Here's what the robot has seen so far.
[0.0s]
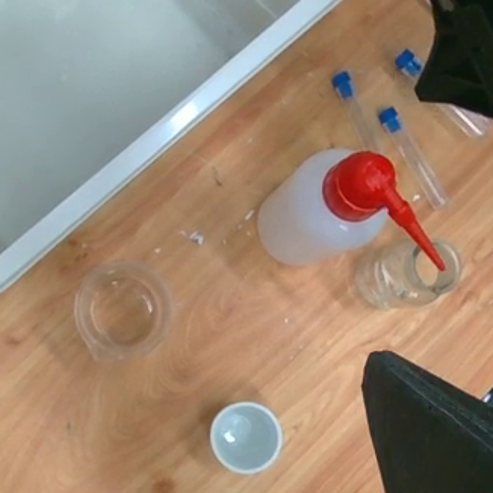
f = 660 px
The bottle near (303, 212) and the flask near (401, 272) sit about 8.6 cm from each other.
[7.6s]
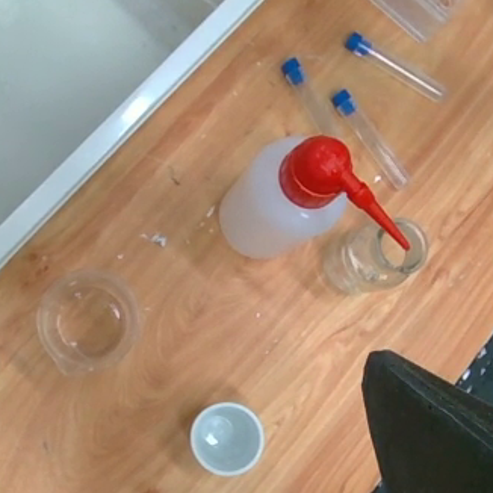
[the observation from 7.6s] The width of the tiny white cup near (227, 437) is 4.6 cm.
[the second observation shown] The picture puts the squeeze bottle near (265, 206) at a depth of 36.0 cm.
